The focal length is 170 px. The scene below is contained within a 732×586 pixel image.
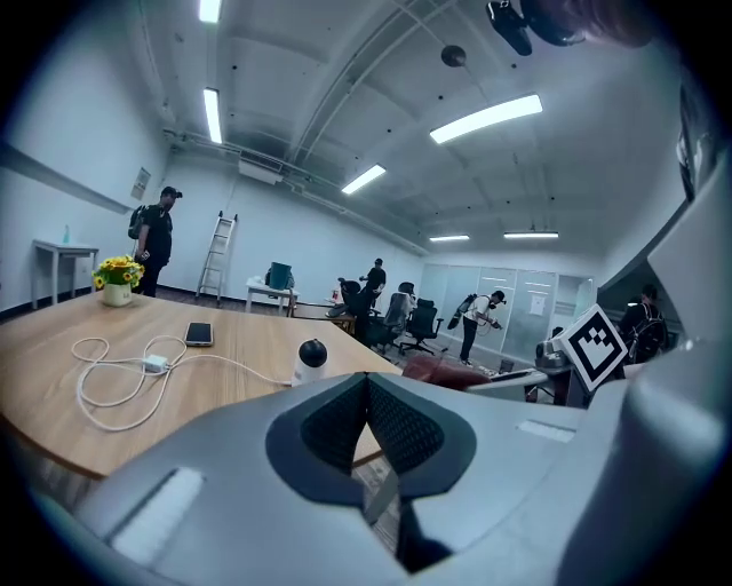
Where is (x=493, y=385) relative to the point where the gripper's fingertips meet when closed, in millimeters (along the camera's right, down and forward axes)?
(130, 49, 37)

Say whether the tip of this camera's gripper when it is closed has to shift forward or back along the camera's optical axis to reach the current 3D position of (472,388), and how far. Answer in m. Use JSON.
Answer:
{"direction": "forward", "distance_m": 0.049}

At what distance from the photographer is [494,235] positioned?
183.97 inches

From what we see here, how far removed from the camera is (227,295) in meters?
3.210

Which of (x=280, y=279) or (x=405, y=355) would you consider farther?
(x=405, y=355)

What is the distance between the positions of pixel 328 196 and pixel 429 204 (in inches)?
112.10

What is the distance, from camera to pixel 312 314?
159.8 cm

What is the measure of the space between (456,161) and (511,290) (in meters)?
3.677

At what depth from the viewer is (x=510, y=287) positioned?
4.059m

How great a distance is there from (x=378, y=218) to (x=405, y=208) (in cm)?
103.8

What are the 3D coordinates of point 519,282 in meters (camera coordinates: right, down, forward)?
(4.324, -0.214, 3.886)

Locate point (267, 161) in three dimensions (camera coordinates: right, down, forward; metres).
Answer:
(-1.987, -2.597, 2.758)

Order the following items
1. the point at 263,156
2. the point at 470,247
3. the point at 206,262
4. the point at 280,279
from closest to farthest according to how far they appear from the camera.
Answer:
the point at 280,279 < the point at 263,156 < the point at 206,262 < the point at 470,247

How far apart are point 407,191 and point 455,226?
7.664 feet

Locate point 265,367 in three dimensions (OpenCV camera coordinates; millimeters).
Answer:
(-250, 197, 380)

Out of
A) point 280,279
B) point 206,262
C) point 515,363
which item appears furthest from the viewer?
point 515,363

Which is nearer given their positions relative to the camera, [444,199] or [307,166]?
[307,166]

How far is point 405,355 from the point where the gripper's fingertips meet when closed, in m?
2.999

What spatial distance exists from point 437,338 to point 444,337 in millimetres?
497

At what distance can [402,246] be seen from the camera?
19.506ft

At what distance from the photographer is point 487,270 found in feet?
15.269

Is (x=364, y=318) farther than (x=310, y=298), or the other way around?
(x=310, y=298)

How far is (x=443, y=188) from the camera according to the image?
3.682 m

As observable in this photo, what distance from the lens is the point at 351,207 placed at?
4.421 m

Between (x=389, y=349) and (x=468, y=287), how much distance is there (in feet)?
12.003

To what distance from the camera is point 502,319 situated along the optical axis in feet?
13.268

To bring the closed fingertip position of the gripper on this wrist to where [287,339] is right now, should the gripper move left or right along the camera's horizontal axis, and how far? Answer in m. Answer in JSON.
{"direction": "left", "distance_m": 0.296}
